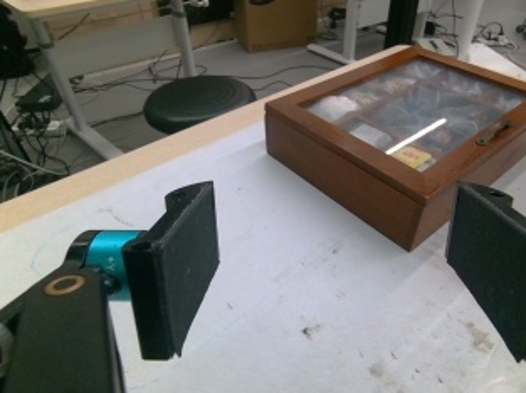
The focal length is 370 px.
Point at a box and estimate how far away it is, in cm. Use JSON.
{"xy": [274, 22], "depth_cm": 248.2}
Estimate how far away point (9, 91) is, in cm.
205.2
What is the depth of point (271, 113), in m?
0.369
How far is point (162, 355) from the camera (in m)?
0.079
